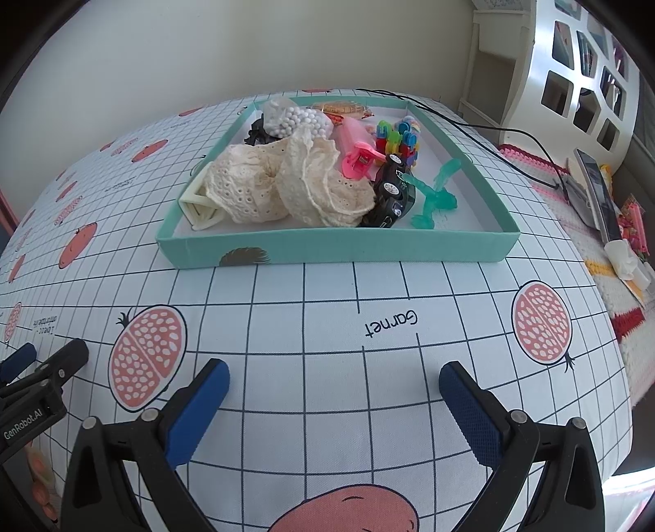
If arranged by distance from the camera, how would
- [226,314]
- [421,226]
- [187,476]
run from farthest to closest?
[421,226] > [226,314] > [187,476]

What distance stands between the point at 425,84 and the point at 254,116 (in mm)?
446

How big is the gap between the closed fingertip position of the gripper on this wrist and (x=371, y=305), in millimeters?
35

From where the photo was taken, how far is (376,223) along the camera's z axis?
0.143 m

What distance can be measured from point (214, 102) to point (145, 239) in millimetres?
526

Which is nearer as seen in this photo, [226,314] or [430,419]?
[430,419]

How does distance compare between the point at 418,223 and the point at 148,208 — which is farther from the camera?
the point at 148,208

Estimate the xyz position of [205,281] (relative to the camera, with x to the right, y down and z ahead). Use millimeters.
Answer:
(-80, -5, 145)

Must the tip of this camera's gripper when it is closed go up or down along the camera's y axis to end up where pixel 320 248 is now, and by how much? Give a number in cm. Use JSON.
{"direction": "up", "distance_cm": 5.9}

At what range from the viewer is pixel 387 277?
146mm

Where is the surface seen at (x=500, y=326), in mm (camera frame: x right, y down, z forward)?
(103, 23, 127)

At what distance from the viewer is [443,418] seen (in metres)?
0.101

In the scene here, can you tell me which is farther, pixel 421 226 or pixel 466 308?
pixel 421 226

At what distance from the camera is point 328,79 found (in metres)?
0.437

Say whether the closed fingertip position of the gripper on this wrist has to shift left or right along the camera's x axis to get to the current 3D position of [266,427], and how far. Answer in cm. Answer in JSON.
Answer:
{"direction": "left", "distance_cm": 3.1}

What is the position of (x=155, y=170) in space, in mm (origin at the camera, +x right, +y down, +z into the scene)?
(-230, -154, 242)

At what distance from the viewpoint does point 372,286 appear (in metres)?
0.143

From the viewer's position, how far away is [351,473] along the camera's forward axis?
8.9 cm

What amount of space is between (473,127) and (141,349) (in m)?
0.520

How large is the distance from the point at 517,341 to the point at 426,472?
0.308 feet

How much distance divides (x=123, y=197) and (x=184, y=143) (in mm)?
131

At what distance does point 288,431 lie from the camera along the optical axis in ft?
0.328

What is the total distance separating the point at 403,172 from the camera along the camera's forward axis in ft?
0.517

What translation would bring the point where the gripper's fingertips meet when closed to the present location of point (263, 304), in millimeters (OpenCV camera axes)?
(-39, -28, 7)

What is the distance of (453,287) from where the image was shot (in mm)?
142

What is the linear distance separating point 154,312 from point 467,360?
7.43 inches

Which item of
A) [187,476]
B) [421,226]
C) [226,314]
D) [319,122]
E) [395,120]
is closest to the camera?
[187,476]
